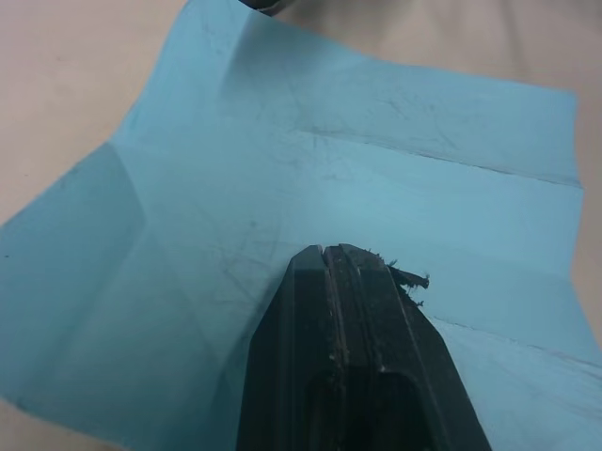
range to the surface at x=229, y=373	3.3 inches.
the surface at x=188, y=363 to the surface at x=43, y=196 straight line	2.3 inches.
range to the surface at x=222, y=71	4.9 inches.
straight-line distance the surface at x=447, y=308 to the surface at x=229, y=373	2.2 inches.
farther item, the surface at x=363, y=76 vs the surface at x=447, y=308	The surface at x=363, y=76.
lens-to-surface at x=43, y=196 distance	3.8 inches.
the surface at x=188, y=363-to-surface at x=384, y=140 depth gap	1.4 inches.
